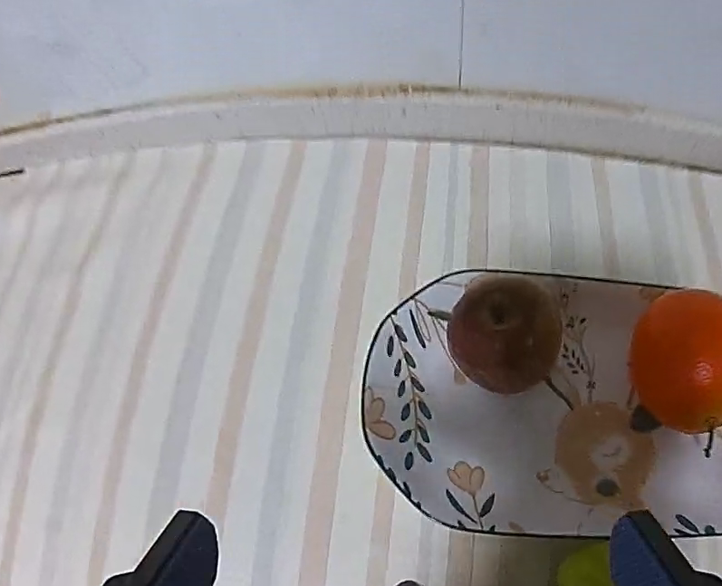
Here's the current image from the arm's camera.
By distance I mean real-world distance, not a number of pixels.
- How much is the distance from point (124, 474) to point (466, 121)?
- 13.7 inches
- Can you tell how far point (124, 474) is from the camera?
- 12.7 inches
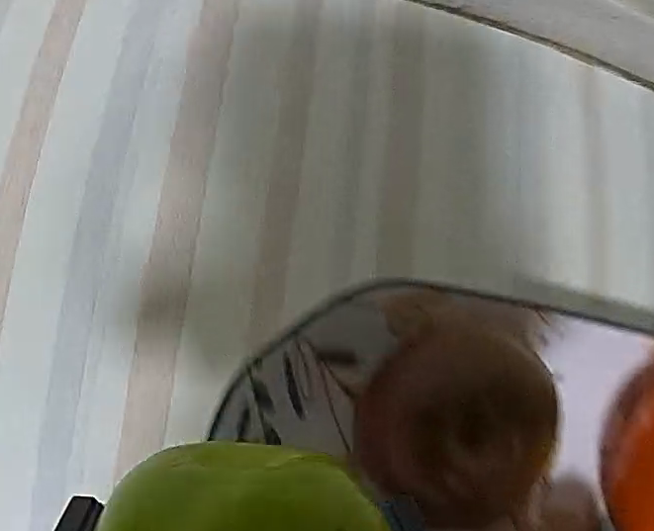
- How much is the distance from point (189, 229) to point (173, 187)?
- 0.7 inches
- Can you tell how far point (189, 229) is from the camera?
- 8.4 inches
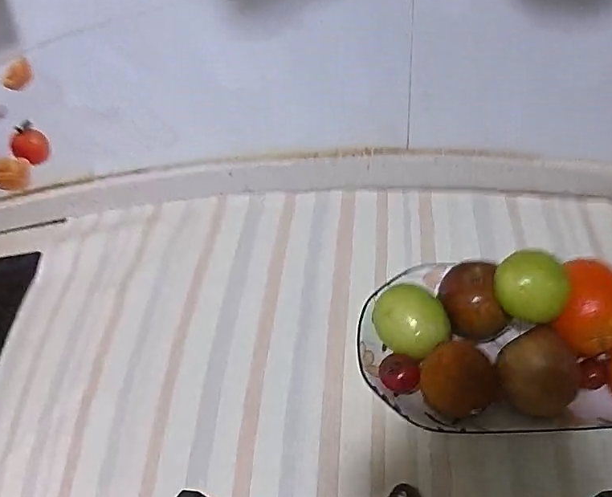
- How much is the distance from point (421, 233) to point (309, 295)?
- 5.1 inches
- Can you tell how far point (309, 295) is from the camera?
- 17.5 inches
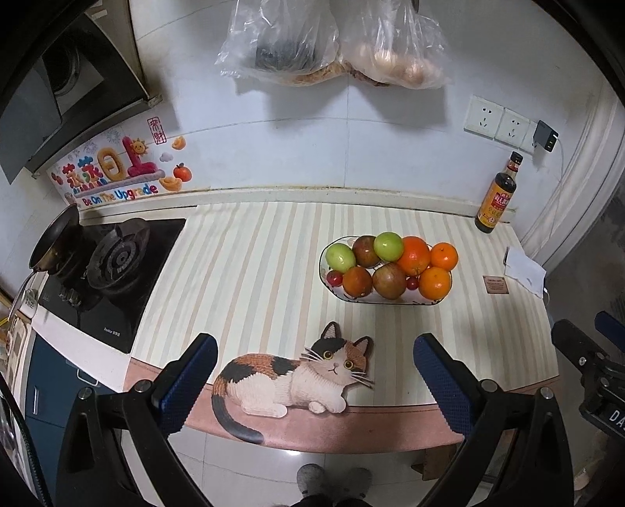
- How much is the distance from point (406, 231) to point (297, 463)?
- 42.1 inches
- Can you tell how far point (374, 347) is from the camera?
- 15.4 inches
